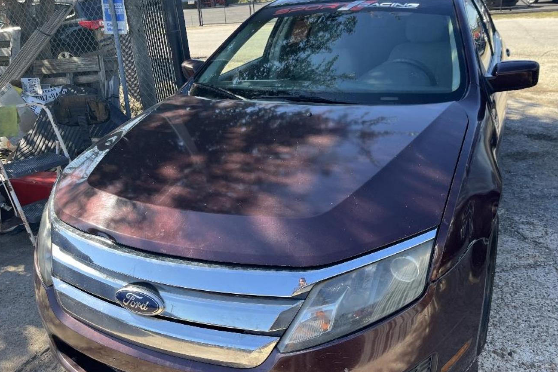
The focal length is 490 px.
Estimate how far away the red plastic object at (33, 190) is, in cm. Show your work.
Opposite edges: (11, 184), (57, 174)
Real size ≈ 36.6 cm
Size in the image = √((57 - 11)² + (184 - 174)²) = 47 px
Distance from the camera = focal length · real size / size in the image = 490 · 36.6 / 47 = 381.6 cm
